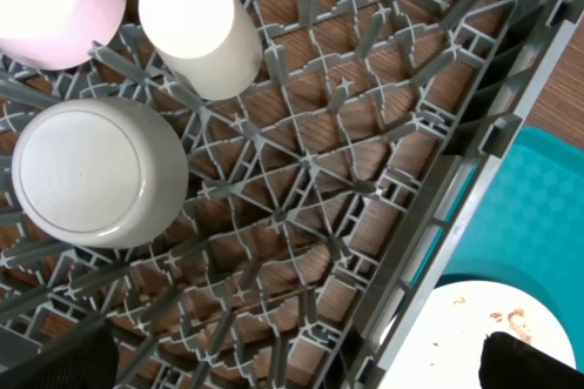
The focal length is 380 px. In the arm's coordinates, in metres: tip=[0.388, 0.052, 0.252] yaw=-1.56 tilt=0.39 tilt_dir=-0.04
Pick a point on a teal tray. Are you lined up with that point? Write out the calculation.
Teal tray: pixel (570, 236)
Spot straight below the gripper: (293, 230)
Offset right in the picture ≈ 0.258 m
Offset up in the picture ≈ -0.004 m
Picture right, in the arm's axes = (cos(yaw), sin(yaw)) = (cos(-1.56), sin(-1.56)) = (0.011, -1.000)
Picture up, in the arm's axes = (-sin(yaw), cos(yaw)) = (1.000, 0.011)
Move = offset right × picture right + offset up × picture up = 0.258 × (0.011, -1.000) + (-0.004) × (1.000, 0.011) = (-0.001, -0.258) m
Goal = tip + move = (0.388, 0.052) + (-0.001, -0.258) = (0.387, -0.206) m
Length of the move = √((-0.001)² + (-0.258)²) = 0.258 m
Lined up (within 0.02 m)? 0.258 ≥ 0.02, so no
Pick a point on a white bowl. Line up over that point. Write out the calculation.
White bowl: pixel (100, 158)
Spot straight below the gripper: (293, 230)
Offset right in the picture ≈ -0.127 m
Offset up in the picture ≈ 0.056 m
Picture right, in the arm's axes = (cos(yaw), sin(yaw)) = (cos(-1.56), sin(-1.56)) = (0.011, -1.000)
Picture up, in the arm's axes = (-sin(yaw), cos(yaw)) = (1.000, 0.011)
Move = offset right × picture right + offset up × picture up = -0.127 × (0.011, -1.000) + 0.056 × (1.000, 0.011) = (0.055, 0.128) m
Goal = tip + move = (0.388, 0.052) + (0.055, 0.128) = (0.443, 0.180) m
Length of the move = √(0.055² + 0.128²) = 0.139 m
Lined up before moving (within 0.02 m)? 0.139 ≥ 0.02, so no
